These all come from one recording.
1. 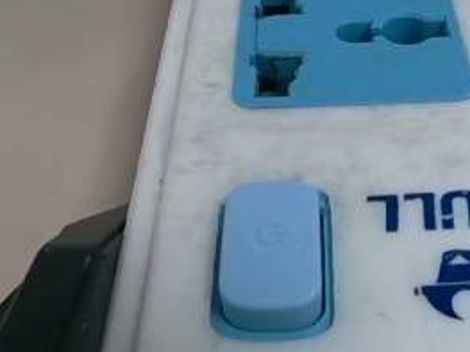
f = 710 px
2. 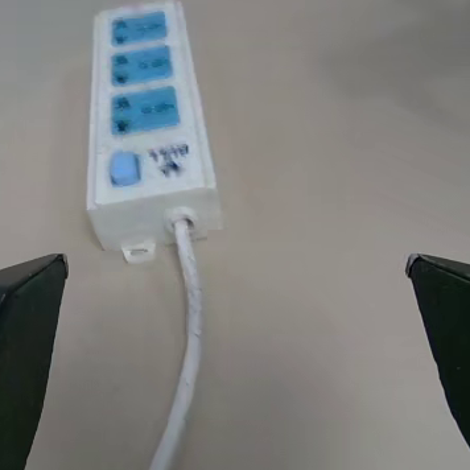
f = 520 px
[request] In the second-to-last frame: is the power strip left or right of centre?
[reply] Right.
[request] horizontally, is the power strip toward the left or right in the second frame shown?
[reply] Left.
